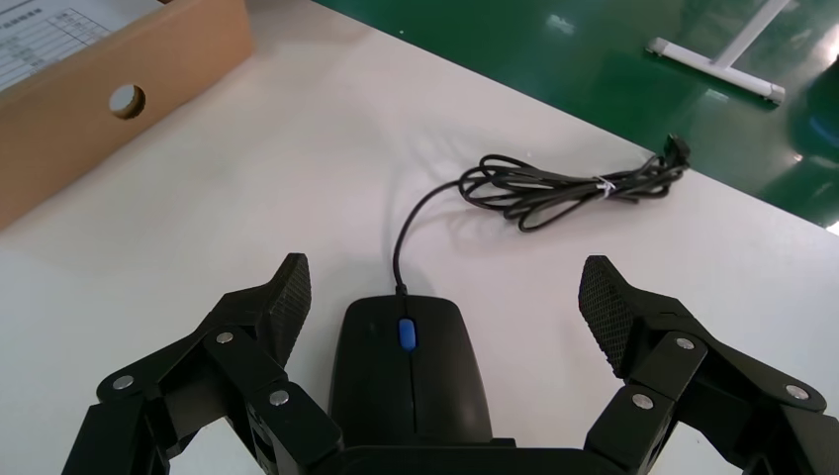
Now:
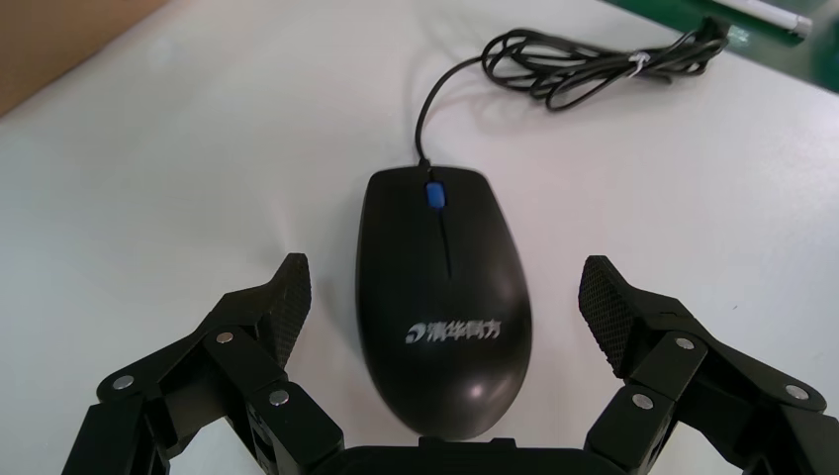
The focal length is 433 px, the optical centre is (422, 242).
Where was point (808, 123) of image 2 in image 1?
[766, 242]
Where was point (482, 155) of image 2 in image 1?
[455, 277]
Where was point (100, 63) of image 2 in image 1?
[99, 179]
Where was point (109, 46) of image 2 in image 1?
[109, 161]
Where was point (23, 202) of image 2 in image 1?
[9, 325]
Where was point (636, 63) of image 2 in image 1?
[604, 190]
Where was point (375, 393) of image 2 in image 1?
out of view
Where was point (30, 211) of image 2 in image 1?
[15, 335]
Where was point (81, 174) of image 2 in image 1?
[70, 295]
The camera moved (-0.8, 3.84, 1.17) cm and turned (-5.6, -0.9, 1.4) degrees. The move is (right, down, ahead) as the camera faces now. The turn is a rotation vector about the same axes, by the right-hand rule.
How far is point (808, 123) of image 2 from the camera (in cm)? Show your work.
Same point in image 1: (766, 242)
Lens distortion: small
With the camera's turn undone = (766, 242) rotated by (5.6, 0.9, -1.4) degrees = (779, 191)
Shift in y = 191 - 123 = 68 px
Pixels from centre = 191 - 242 = -51 px
Depth = (focal length * move down - pixels from centre * move ahead) / shift = (433 * 3.84 - (-51) * 1.17) / 68 = (1662.72 - (-59.67)) / 68 = 1722.39 / 68 = 25.3 cm
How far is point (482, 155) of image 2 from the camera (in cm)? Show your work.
Same point in image 1: (455, 277)
Lens distortion: small
With the camera's turn undone = (455, 277) rotated by (5.6, 0.9, -1.4) degrees = (462, 234)
Shift in y = 234 - 155 = 79 px
Pixels from centre = 234 - 242 = -8 px
Depth = (focal length * move down - pixels from centre * move ahead) / shift = (433 * 3.84 - (-8) * 1.17) / 79 = (1662.72 - (-9.36)) / 79 = 1672.08 / 79 = 21.2 cm
